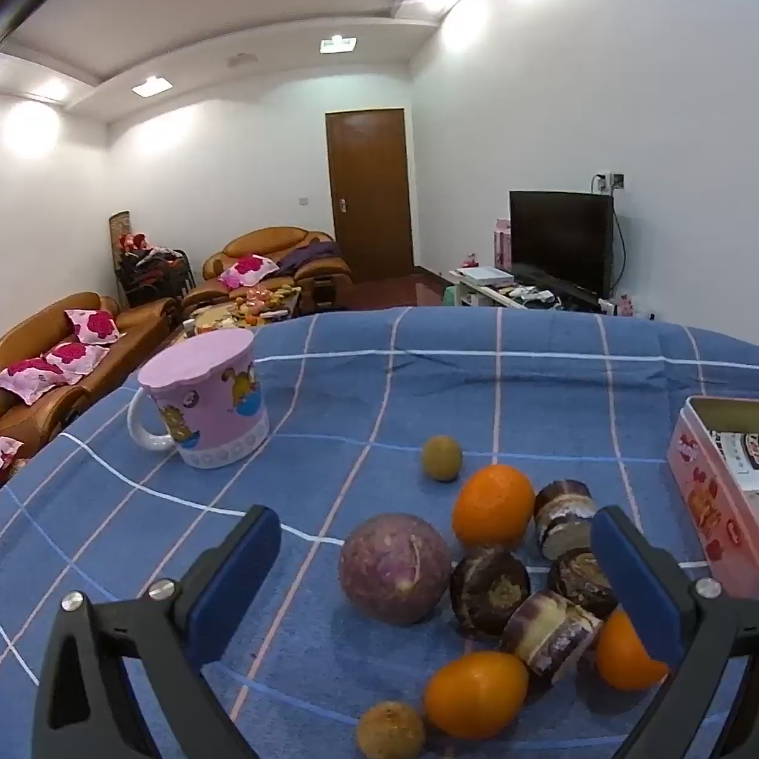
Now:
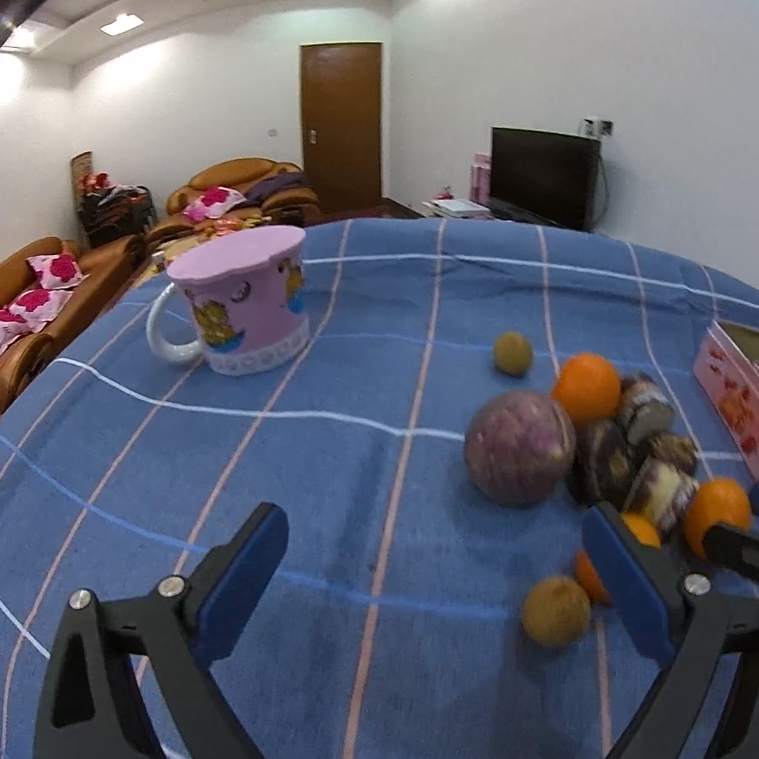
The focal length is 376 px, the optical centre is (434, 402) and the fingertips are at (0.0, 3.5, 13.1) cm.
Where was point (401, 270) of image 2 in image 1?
[359, 366]
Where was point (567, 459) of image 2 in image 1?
[420, 592]
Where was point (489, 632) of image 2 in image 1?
[336, 732]
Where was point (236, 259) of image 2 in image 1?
[185, 370]
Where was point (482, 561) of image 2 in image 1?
[346, 670]
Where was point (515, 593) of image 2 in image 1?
[368, 705]
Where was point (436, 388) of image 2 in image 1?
[355, 496]
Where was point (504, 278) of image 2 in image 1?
[453, 372]
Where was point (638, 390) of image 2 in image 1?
[558, 502]
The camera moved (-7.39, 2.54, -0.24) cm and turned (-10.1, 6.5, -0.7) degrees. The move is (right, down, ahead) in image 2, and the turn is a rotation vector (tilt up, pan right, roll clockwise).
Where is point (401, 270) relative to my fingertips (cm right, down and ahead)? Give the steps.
Same point in image 1: (359, 366)
Lens distortion: small
Without the rotation = (359, 366) rotated by (10.1, -6.5, 0.7) degrees = (311, 294)
Shift in x = 311 − 401 = -90 px
Pixels from centre = 311 − 434 = -123 px
Depth = (focal length × move right − pixels from centre × move ahead) ÷ shift = (376 × (-7.39) − (-123) × (-0.24)) ÷ (-90) = (-2778.64 − 29.52) ÷ (-90) = -2808.16 ÷ (-90) = 31.2 cm
Right of the camera ≈ -2.9 cm
Down from the camera ≈ -11.5 cm
From the fingertips = (right, down, depth) − fingertips = (-2.9, -11.5, 31.2) − (0.0, 3.5, 13.1) = (-2.9, -15.0, 18.1) cm
If I closed now, would that point be between the fingertips? no
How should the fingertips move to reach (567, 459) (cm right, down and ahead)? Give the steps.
Same point in image 1: (420, 592)
Lens distortion: large, but it has little effect on this depth
Without the rotation = (420, 592) rotated by (10.1, -6.5, 0.7) degrees = (377, 516)
Shift in x = 377 − 567 = -190 px
Pixels from centre = 377 − 434 = -57 px
Depth = (focal length × move right − pixels from centre × move ahead) ÷ shift = (376 × (-7.39) − (-57) × (-0.24)) ÷ (-190) = (-2778.64 − 13.68) ÷ (-190) = -2792.32 ÷ (-190) = 14.7 cm
Right of the camera ≈ 5.5 cm
Down from the camera ≈ 2.4 cm
From the fingertips = (right, down, depth) − fingertips = (5.5, 2.4, 14.7) − (0.0, 3.5, 13.1) = (5.5, -1.1, 1.6) cm
If I closed now, would that point be between the fingertips? no
